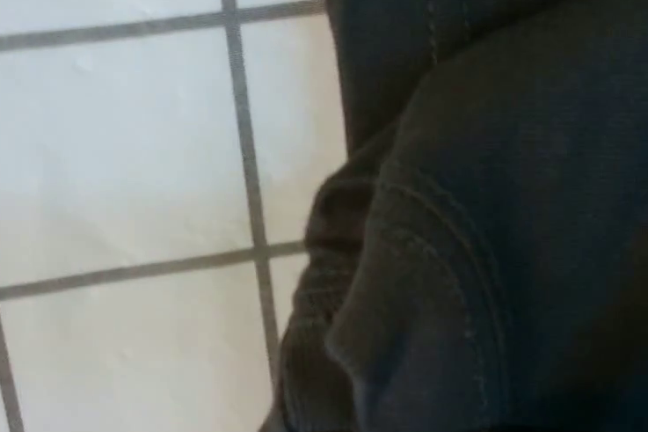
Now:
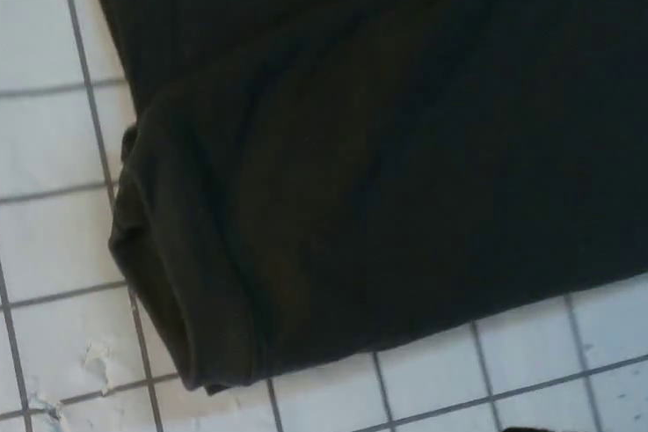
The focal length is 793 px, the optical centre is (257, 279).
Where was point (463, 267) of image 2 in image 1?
out of view
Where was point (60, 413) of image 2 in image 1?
out of view
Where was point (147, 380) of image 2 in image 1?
out of view
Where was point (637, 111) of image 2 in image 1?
out of view
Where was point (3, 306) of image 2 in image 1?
out of view
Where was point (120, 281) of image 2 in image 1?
out of view
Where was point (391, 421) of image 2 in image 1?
out of view
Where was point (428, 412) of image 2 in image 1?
out of view
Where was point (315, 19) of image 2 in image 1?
out of view
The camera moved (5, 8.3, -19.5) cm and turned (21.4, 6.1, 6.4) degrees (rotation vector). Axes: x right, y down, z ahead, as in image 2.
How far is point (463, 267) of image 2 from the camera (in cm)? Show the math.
Match in image 1: out of view, so can't triangulate
Depth ≈ 30.5 cm
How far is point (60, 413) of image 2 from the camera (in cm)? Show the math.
Match in image 1: out of view, so can't triangulate
Depth ≈ 30.7 cm
